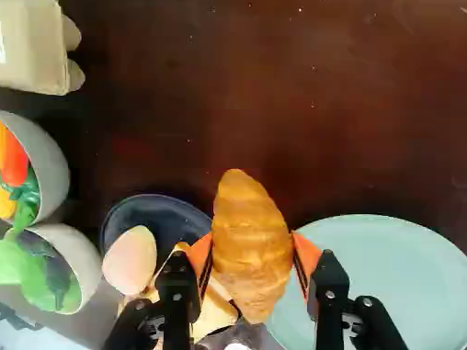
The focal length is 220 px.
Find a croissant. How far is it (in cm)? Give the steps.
Location: (251, 241)
Opposite edges: (212, 246), (291, 246)
Apparent size = 291 − 212 = 79 px
True size ≈ 6.0 cm
Distance from the camera = focal length × true size ÷ apparent size = 220 × 6.0 ÷ 79 = 16.7 cm
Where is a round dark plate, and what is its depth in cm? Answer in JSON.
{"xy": [174, 220], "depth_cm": 30.9}
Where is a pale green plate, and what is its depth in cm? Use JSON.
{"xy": [396, 261], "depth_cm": 24.4}
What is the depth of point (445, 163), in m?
0.207
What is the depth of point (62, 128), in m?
0.307
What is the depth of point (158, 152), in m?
0.282
